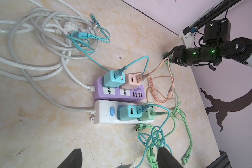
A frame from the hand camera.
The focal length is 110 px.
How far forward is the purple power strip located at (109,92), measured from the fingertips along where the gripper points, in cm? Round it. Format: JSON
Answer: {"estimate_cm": 20}
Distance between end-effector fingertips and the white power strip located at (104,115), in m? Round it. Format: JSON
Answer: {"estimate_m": 0.17}
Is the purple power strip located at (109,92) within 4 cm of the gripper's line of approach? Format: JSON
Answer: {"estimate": false}
